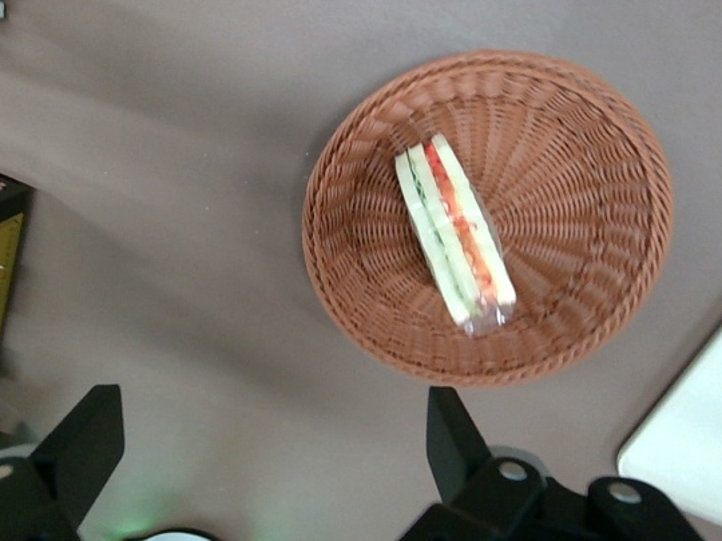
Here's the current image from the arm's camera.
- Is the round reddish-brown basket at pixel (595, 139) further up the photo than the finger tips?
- Yes.
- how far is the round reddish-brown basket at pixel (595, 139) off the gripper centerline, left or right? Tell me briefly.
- Probably 23.8 cm to the right.
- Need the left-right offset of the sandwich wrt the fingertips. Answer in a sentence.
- It's 11.7 cm to the right.
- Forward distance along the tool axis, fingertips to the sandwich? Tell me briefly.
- Still 23.2 cm.
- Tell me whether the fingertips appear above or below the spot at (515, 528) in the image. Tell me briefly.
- The fingertips appear above the spot at (515, 528) in the image.
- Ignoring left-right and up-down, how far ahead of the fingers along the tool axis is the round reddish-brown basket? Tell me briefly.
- 26.8 cm forward.
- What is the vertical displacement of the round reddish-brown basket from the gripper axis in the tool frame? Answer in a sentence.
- Move 8.0 cm up.
